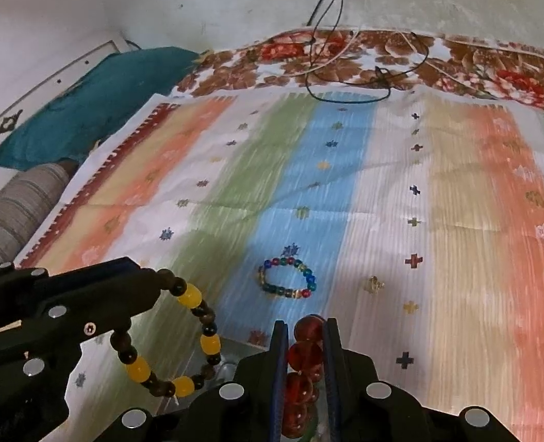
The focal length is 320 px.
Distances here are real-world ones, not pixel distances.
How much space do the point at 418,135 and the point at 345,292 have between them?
0.329m

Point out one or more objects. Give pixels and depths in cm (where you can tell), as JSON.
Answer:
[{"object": "red bead bracelet", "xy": [303, 357]}, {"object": "teal cloth", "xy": [104, 94], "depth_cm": 76.4}, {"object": "striped pillow", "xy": [12, 218]}]

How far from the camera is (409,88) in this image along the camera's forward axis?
624 millimetres

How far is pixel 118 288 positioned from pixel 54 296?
26 millimetres

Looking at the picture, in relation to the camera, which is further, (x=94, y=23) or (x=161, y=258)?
(x=94, y=23)

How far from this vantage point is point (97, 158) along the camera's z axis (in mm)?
689

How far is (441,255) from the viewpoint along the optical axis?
30.9 cm

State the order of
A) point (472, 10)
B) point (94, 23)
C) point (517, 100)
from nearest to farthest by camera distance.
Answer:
1. point (517, 100)
2. point (472, 10)
3. point (94, 23)

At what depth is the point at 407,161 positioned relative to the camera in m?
0.440

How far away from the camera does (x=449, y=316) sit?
0.258 metres

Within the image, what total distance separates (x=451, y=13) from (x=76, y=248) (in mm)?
1064

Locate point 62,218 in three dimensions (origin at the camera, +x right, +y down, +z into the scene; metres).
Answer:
(-0.439, -0.017, 0.559)

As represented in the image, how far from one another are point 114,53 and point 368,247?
1.241 metres

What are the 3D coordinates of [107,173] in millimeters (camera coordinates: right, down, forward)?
(-369, -113, 639)

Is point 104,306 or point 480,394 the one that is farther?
point 480,394

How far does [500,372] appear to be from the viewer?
20.3 cm

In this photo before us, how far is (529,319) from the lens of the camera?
22.8 cm

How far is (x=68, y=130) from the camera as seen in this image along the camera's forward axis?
68.1 centimetres
